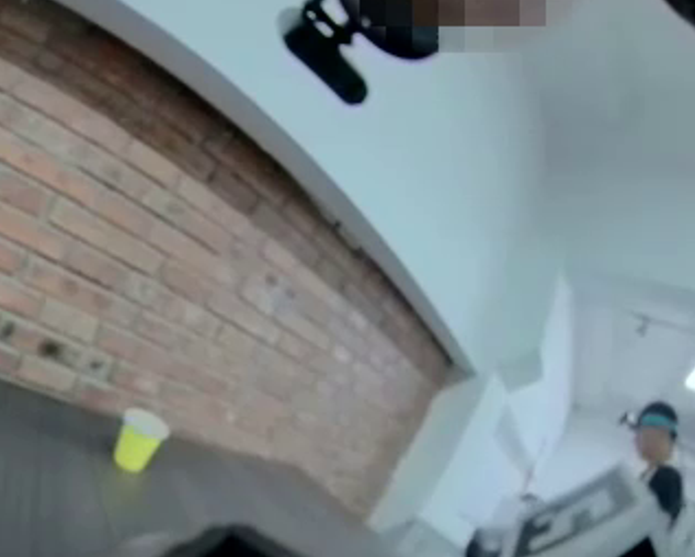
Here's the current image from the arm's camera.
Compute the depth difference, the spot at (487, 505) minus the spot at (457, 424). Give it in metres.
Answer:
1.270 m.
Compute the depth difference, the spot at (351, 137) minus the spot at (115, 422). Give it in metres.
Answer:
0.277 m.
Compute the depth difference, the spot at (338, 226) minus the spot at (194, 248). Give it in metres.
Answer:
0.294 m.
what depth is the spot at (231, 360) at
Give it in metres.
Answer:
0.695 m.
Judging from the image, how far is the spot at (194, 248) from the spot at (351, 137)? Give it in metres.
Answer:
0.410 m.
